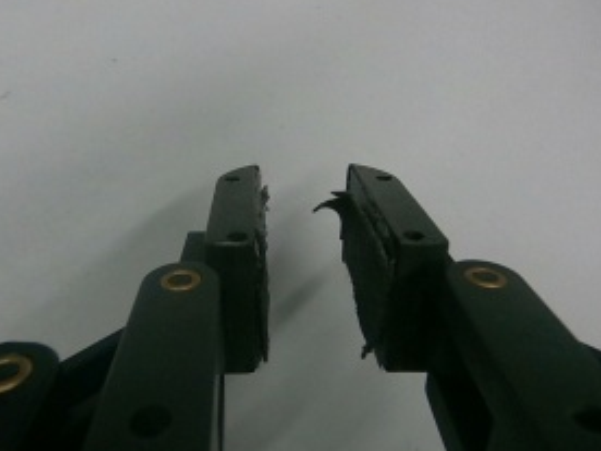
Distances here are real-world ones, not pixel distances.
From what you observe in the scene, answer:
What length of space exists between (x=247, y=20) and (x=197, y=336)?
0.11m

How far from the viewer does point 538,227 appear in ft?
0.46

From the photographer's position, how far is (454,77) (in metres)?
0.15

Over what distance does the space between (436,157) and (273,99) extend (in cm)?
5.0

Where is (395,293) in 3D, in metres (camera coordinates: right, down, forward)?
(0.016, 0.011, 0.080)

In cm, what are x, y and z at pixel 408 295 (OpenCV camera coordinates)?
(1.8, 1.2, 8.0)

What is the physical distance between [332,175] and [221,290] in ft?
0.20

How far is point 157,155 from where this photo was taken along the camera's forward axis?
12.3 centimetres

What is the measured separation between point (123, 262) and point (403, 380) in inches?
2.97

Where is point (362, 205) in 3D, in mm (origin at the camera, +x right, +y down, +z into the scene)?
(12, -4, 95)

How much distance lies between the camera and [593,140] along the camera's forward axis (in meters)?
0.15

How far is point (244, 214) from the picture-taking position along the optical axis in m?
0.09

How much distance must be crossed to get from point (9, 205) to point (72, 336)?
0.118 ft

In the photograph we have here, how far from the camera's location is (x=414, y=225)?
8.4 cm

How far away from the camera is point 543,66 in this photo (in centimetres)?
15.7

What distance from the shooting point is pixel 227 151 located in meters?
0.13

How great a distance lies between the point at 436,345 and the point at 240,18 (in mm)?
109

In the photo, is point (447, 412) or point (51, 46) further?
point (51, 46)

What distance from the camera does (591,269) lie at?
0.14 meters

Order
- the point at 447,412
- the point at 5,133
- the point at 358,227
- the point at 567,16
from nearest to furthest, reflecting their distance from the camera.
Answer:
the point at 447,412 < the point at 358,227 < the point at 5,133 < the point at 567,16

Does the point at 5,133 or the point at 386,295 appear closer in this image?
the point at 386,295

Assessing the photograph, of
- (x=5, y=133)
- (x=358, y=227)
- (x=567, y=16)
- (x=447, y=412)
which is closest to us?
(x=447, y=412)
